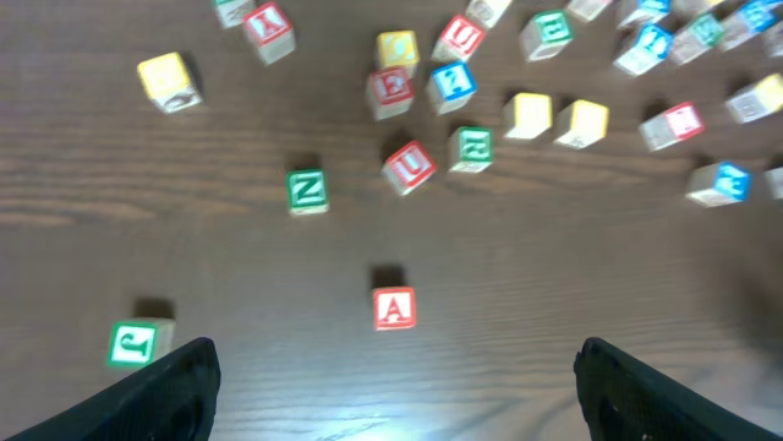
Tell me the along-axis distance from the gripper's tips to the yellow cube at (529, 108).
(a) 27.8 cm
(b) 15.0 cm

a

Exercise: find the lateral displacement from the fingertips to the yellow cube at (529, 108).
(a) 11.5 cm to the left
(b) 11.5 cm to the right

b

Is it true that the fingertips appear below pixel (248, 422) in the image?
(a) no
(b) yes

a

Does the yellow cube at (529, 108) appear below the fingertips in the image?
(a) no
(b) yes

a

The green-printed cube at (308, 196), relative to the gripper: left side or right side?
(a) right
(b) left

b

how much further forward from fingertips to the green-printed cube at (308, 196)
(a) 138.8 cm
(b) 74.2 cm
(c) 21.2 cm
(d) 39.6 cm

c

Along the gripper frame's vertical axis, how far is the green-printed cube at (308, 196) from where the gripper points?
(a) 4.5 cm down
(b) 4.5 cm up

a

